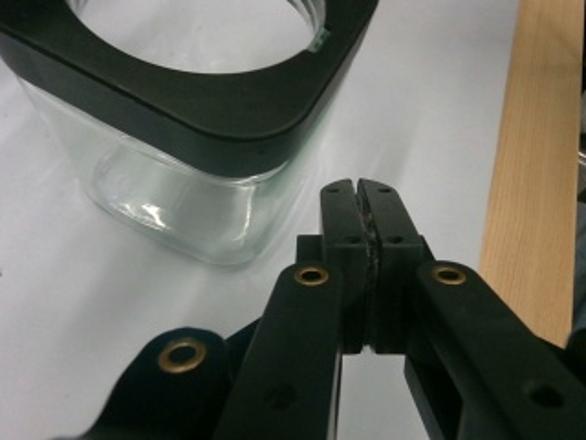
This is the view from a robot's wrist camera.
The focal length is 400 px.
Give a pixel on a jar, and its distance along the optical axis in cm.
(185, 118), 8 cm
